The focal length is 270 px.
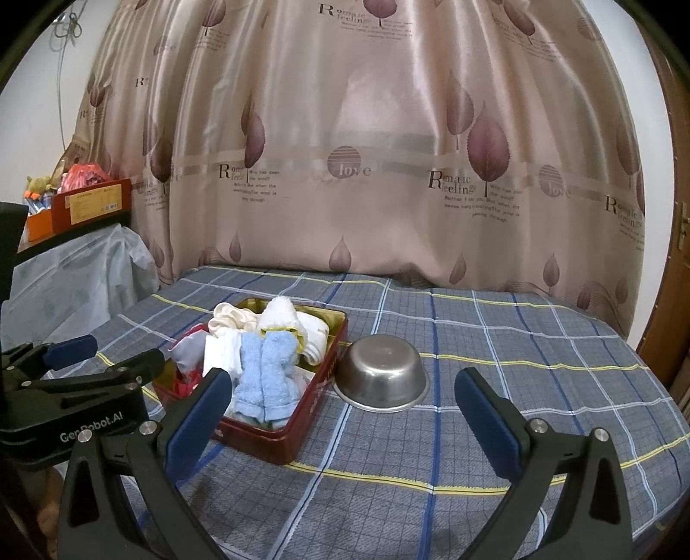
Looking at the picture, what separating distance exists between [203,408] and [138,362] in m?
0.08

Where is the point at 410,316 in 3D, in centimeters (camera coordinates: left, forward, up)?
(-12.2, 47.6, -4.5)

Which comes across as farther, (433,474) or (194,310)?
(194,310)

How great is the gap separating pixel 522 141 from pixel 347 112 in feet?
1.27

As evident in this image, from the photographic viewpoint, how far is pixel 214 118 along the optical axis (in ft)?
1.78

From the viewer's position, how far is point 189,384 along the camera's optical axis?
223 millimetres

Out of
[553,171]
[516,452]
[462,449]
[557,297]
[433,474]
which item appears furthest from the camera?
[557,297]

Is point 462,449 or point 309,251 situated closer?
point 462,449

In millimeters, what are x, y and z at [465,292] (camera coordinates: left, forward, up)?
(-279, 566, 0)

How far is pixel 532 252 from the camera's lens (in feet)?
1.67

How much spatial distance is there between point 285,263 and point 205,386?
590 mm

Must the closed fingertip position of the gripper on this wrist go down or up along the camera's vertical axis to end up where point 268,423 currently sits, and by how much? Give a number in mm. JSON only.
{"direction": "down", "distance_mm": 84}

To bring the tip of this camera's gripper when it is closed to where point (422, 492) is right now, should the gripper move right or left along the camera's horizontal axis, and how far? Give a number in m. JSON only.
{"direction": "right", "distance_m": 0.068}

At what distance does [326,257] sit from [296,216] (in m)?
0.12

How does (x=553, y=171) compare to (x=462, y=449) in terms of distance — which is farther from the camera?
(x=553, y=171)

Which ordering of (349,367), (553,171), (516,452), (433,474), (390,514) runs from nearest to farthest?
(516,452), (390,514), (433,474), (349,367), (553,171)

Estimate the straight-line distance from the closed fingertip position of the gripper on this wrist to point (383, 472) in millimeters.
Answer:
148

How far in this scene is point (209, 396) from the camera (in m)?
0.08

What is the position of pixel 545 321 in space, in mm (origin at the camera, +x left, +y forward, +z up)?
(-438, 453, -62)

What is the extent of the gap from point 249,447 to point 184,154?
69.8cm

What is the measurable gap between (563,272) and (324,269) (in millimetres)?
629

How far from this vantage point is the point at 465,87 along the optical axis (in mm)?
356

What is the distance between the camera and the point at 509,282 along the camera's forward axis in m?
0.55

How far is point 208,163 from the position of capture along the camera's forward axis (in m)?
0.60

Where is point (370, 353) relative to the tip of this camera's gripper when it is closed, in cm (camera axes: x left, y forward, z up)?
(-3.1, 18.5, -3.7)

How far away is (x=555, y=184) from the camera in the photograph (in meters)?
0.44

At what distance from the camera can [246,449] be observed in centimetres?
20.7
